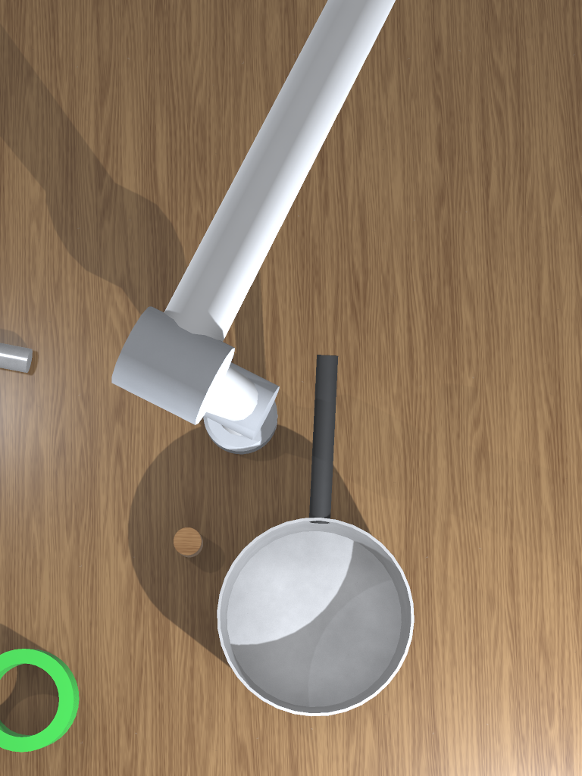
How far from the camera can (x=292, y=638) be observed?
1880mm

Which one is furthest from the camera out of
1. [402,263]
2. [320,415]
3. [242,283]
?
[402,263]

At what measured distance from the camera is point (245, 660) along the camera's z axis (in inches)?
73.86

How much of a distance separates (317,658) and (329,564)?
10.0 centimetres

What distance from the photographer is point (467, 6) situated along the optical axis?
1991 millimetres

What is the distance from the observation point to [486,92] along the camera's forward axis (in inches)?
77.79

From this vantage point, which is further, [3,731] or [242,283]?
[3,731]

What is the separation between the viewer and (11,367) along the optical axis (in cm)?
190.9

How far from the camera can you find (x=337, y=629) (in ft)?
6.171

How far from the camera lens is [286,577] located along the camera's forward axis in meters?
1.889

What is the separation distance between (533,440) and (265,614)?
0.349 metres

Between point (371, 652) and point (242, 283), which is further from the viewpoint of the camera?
point (371, 652)

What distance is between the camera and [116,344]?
6.340 ft

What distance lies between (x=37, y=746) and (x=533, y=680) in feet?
1.740

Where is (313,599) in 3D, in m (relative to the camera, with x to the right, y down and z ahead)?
(0.024, 0.228, 1.886)

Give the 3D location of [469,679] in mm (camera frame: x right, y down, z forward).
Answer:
(191, 313, 1877)

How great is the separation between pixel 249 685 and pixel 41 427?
375mm

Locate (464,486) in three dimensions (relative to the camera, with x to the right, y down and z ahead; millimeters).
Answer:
(189, 107, 1908)

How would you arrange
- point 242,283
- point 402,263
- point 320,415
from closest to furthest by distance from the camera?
point 242,283 < point 320,415 < point 402,263

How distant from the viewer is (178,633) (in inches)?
74.19

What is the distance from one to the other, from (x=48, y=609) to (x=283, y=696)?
27.0 cm

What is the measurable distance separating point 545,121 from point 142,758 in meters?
0.832

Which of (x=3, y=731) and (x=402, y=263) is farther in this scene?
(x=402, y=263)
